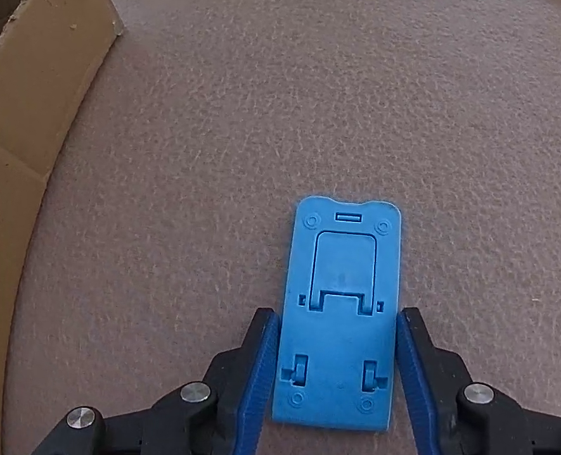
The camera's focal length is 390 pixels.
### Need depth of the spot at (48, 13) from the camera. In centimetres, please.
12.7

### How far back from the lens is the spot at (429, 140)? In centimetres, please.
14.1

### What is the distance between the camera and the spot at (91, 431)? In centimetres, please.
6.8

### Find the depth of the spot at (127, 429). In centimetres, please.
7.5

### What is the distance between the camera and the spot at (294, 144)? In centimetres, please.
14.9

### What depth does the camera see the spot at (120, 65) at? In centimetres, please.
17.9

